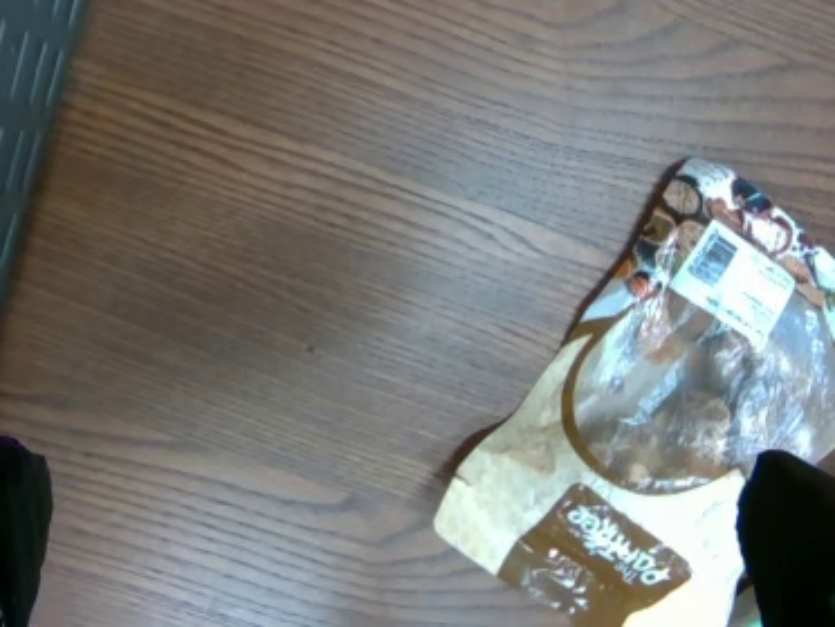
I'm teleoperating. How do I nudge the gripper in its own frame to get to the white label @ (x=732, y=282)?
right 0.164 meters; down 0.104 meters; forward 0.228 meters

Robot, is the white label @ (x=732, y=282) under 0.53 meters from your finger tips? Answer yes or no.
yes

